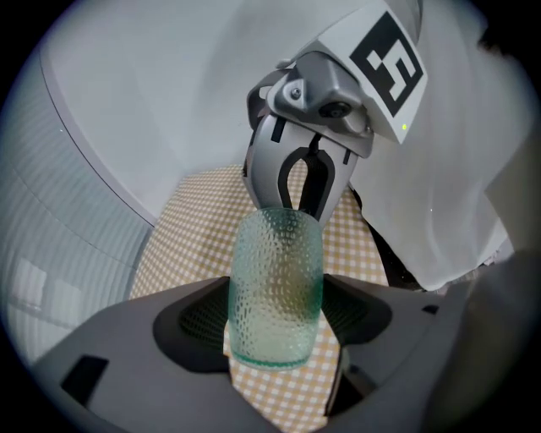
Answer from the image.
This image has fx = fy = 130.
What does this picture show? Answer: Two robotic grippers are holding a textured, see-through cup above a checkered cloth, with white sheeting behind.
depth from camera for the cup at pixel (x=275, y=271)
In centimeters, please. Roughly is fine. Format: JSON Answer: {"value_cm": 7}
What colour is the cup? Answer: The cup is a pale blue-green.
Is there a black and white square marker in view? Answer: Yes, there is one.
